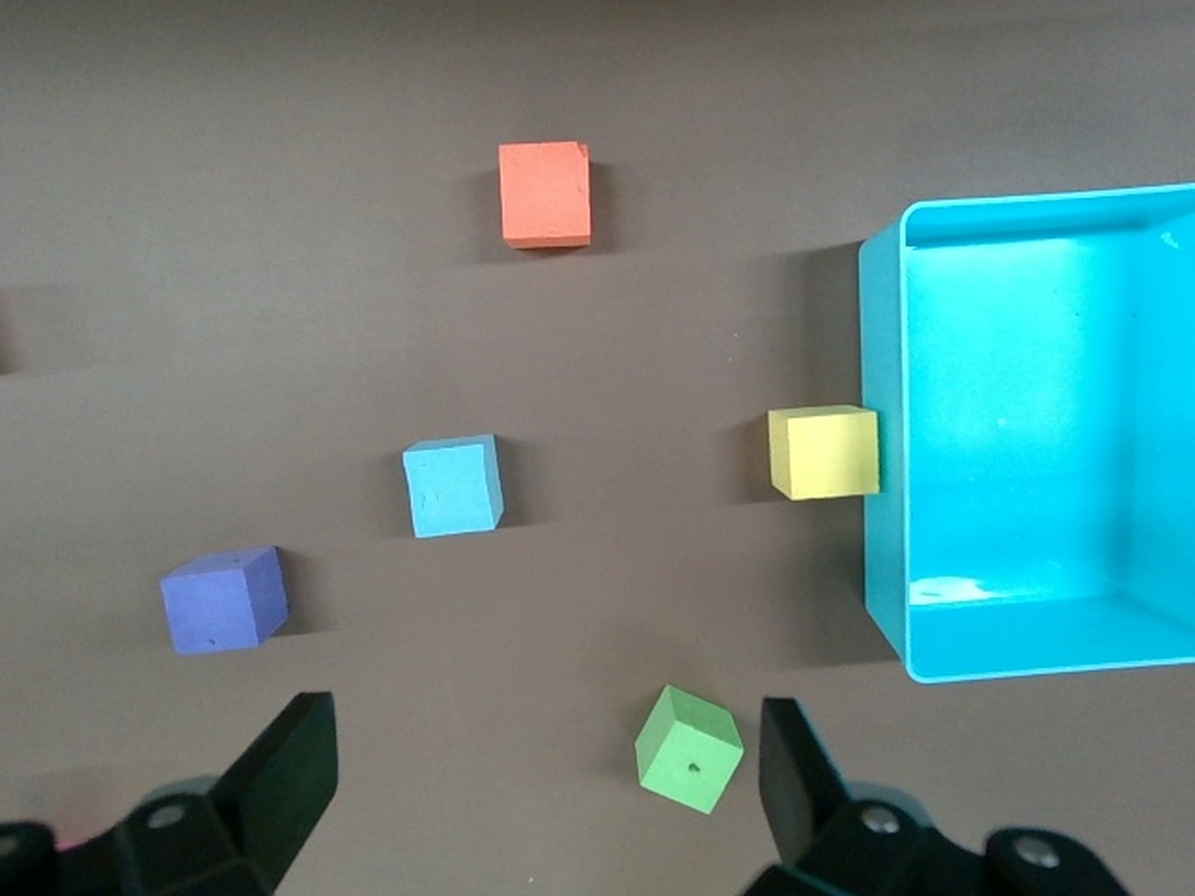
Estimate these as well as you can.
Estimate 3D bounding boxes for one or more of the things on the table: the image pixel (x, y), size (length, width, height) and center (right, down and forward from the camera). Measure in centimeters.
- yellow cube: [816, 452]; [6.9, 6.4, 5.7]; [16.5, -0.1, 54.3] cm
- purple cube: [224, 602]; [7.3, 6.7, 5.8]; [-28.0, 11.3, 55.5] cm

